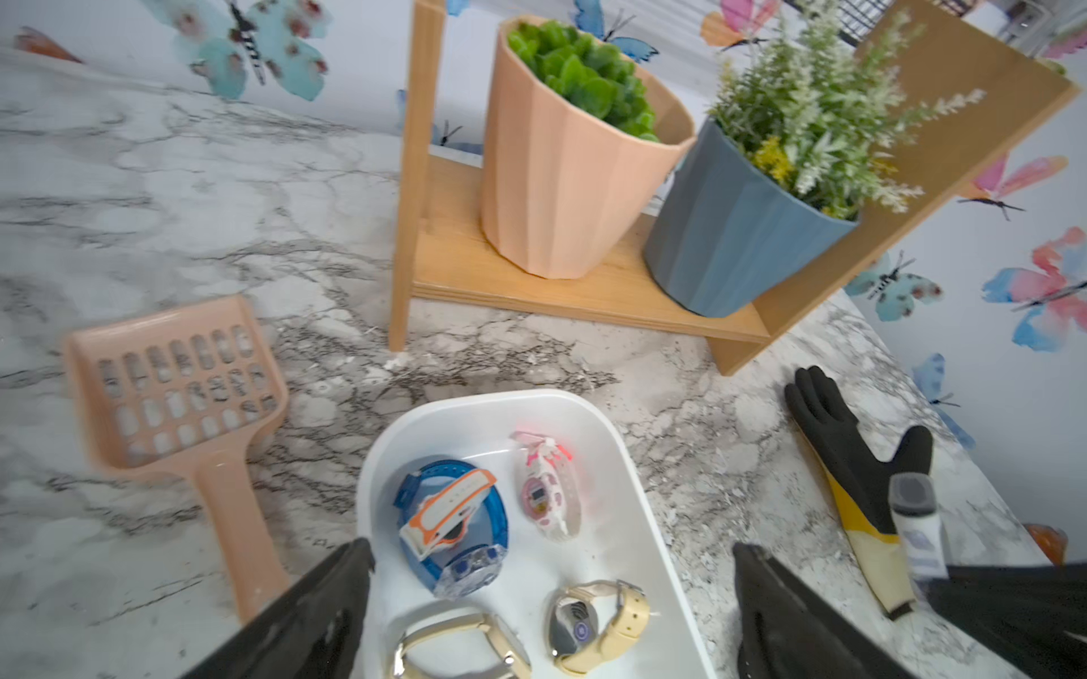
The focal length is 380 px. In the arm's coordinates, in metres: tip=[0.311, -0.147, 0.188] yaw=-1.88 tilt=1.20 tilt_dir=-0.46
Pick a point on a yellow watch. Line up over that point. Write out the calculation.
Yellow watch: at (575, 630)
Spot straight below the gripper: (444, 630)
Gap right in the picture ≈ 0.079 m
Gap up in the picture ≈ 0.002 m
Picture right, in the arm's axes = (cos(yaw), sin(yaw)) = (cos(-1.88), sin(-1.88)) = (-0.304, -0.953)
Picture up, in the arm's axes = (-sin(yaw), cos(yaw)) = (0.953, -0.304)
Move = gap right * picture right + gap up * picture up = 0.079 * (-0.304, -0.953) + 0.002 * (0.953, -0.304) = (-0.022, -0.076) m
New position = tip + move = (0.311, -0.147) + (-0.022, -0.076) = (0.289, -0.223) m
Distance to move = sqrt((-0.022)^2 + (-0.076)^2) = 0.079 m
Already lined up (within 0.02 m)? 0.079 >= 0.02, so no
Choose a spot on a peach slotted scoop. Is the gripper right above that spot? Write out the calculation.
Peach slotted scoop: at (179, 387)
Spot straight below the gripper: (444, 630)
Gap right in the picture ≈ -0.183 m
Gap up in the picture ≈ 0.113 m
Picture right, in the arm's axes = (cos(yaw), sin(yaw)) = (cos(-1.88), sin(-1.88)) = (-0.304, -0.953)
Picture up, in the arm's axes = (-sin(yaw), cos(yaw)) = (0.953, -0.304)
Move = gap right * picture right + gap up * picture up = -0.183 * (-0.304, -0.953) + 0.113 * (0.953, -0.304) = (0.163, 0.140) m
New position = tip + move = (0.311, -0.147) + (0.163, 0.140) = (0.474, -0.007) m
Distance to move = sqrt(0.163^2 + 0.140^2) = 0.215 m
Lined up (within 0.02 m)? 0.215 >= 0.02, so no
